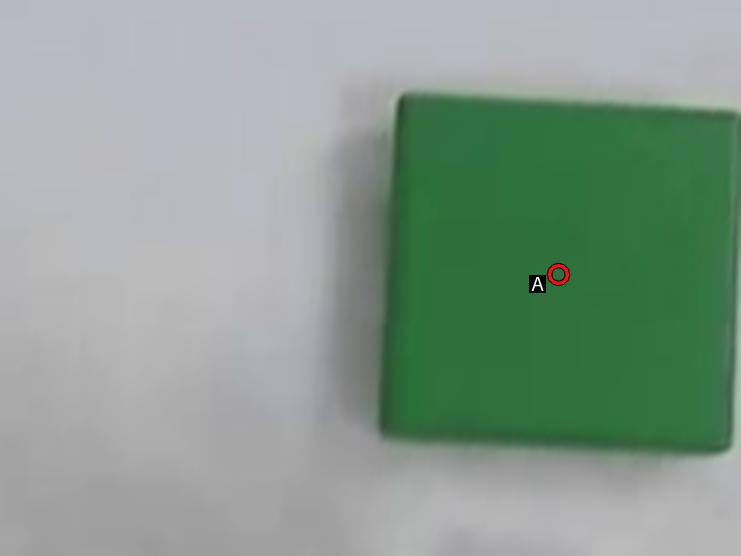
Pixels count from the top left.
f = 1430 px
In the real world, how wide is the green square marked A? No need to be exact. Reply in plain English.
I'd put it at 3 centimeters.
